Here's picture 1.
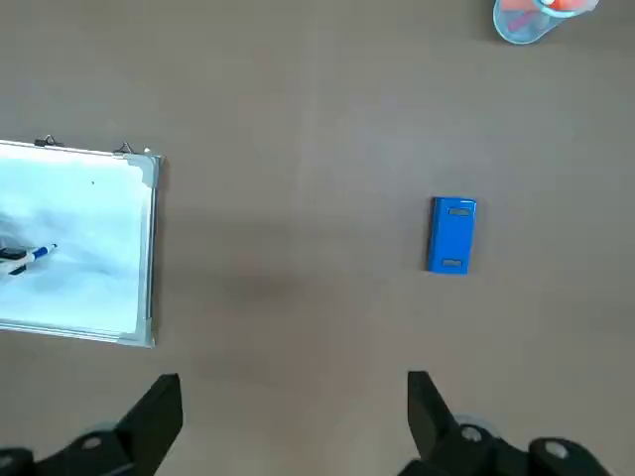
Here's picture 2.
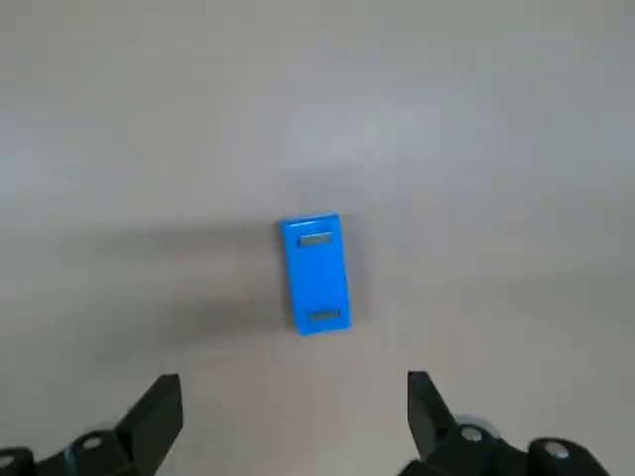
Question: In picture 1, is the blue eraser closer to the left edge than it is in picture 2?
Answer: no

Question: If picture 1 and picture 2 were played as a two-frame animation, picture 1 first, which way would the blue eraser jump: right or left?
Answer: left

